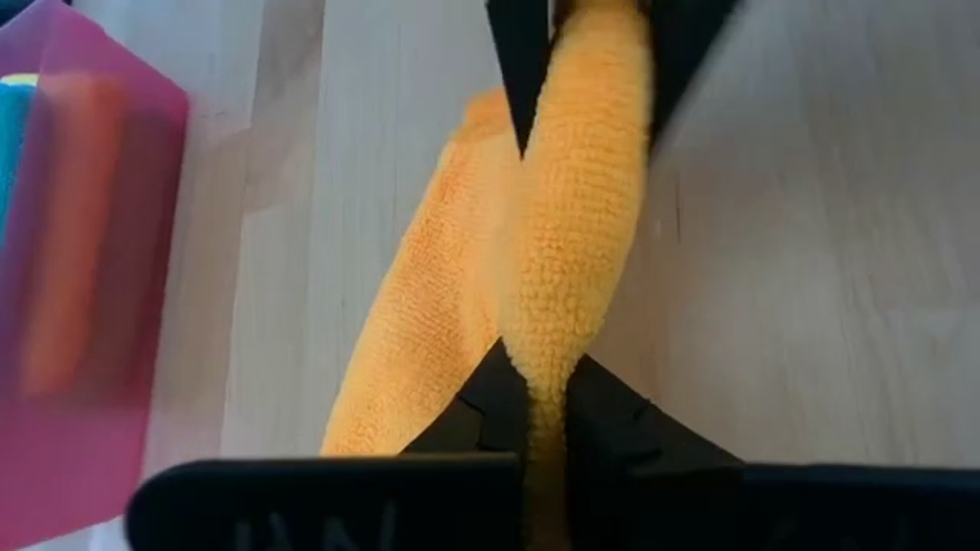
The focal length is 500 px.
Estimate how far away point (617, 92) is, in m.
0.09
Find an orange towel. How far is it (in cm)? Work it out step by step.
Location: (83, 97)
Edge pixels: (63, 388), (83, 74)
Span in pixels = sqrt((83 - 63)^2 + (388 - 74)^2) = 315 px
Physical span: about 14.9 cm
Depth = focal length * physical span / span in pixels = 500 * 14.9 / 315 = 23.7 cm
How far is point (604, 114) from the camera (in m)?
0.09
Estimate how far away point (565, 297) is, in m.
0.09
